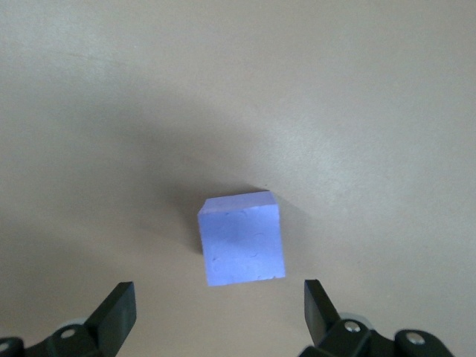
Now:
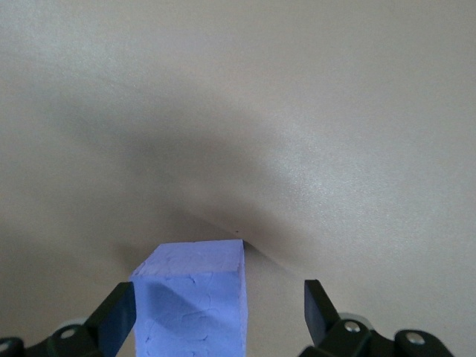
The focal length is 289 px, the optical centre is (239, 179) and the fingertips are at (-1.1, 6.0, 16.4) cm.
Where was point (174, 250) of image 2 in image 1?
[220, 200]
